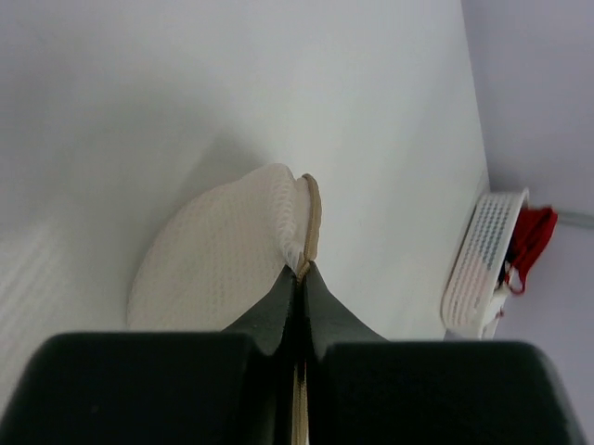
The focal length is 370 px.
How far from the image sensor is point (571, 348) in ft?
2.54

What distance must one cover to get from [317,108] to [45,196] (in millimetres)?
211

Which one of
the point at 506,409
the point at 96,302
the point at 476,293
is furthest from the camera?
the point at 476,293

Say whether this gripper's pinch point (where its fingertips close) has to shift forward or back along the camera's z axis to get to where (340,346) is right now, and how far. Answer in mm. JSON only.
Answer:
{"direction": "back", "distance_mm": 114}

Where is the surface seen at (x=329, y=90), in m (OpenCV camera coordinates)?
(0.023, -0.116, 0.313)

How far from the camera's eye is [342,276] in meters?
0.40

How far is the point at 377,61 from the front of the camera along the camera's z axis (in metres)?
0.36

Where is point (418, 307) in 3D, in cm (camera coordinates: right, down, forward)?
(20.1, 14.5, 63.0)

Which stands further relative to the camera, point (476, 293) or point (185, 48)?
point (476, 293)

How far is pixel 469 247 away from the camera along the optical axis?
75.4 cm

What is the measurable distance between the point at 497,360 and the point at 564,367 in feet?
3.13

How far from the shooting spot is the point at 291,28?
265 millimetres

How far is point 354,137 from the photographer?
360 mm

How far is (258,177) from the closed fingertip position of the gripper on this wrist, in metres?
0.08

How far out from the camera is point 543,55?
53.4cm

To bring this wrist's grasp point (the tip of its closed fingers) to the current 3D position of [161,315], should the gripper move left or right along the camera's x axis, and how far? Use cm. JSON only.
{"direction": "left", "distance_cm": 7.5}

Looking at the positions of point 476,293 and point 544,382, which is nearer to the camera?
point 544,382

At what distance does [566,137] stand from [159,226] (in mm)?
736

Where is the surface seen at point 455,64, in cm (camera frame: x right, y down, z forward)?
(22.8, -23.8, 53.7)

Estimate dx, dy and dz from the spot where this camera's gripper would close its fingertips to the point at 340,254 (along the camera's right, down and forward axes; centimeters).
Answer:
(4.2, 1.3, 23.5)

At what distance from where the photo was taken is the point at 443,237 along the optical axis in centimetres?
66.1

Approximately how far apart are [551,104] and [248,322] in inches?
28.00

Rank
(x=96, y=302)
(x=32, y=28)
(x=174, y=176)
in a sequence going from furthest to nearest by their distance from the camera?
(x=174, y=176), (x=96, y=302), (x=32, y=28)

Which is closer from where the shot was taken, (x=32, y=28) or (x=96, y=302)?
(x=32, y=28)

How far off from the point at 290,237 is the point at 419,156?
40.0 cm

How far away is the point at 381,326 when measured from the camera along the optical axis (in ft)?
1.71

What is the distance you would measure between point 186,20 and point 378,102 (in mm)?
232
